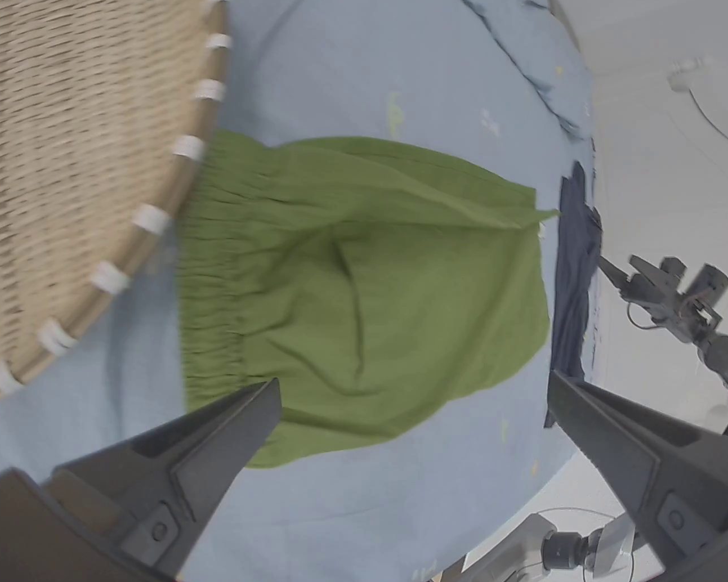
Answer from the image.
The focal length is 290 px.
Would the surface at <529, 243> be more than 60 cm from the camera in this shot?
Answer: no
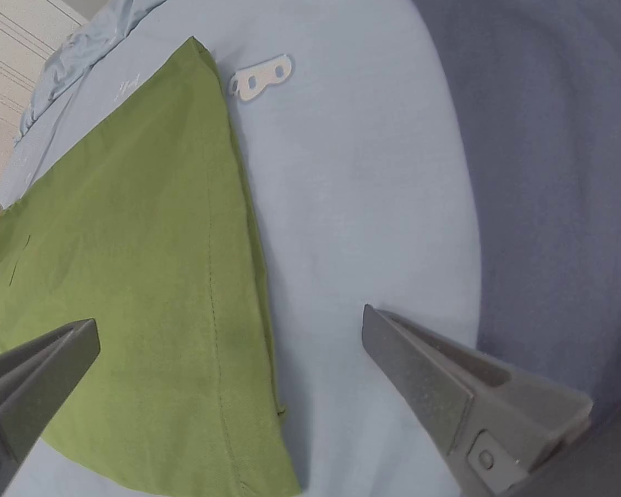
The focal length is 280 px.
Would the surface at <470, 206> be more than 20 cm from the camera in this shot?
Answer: no
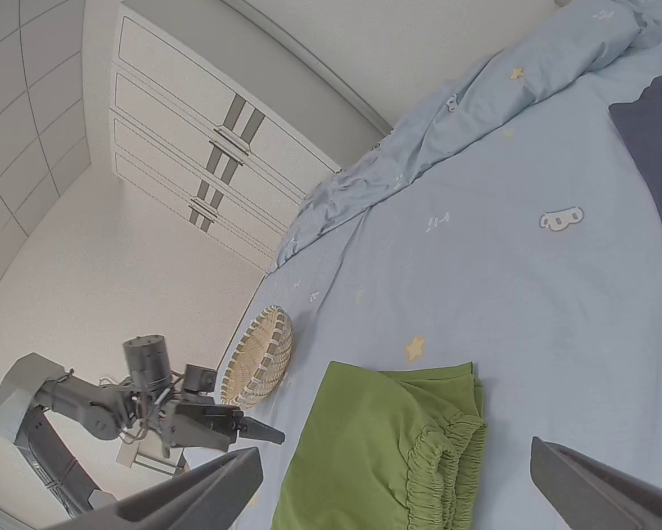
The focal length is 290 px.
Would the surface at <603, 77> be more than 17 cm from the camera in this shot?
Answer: yes
